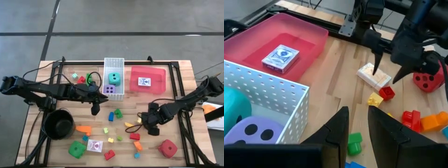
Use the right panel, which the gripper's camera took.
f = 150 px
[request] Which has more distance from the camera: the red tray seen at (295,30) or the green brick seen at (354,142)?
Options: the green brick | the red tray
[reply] the red tray
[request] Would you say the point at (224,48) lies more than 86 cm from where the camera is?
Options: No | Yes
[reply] No
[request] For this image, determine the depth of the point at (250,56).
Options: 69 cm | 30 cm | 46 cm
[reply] 46 cm
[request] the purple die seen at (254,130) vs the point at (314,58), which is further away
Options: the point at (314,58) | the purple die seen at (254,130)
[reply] the point at (314,58)
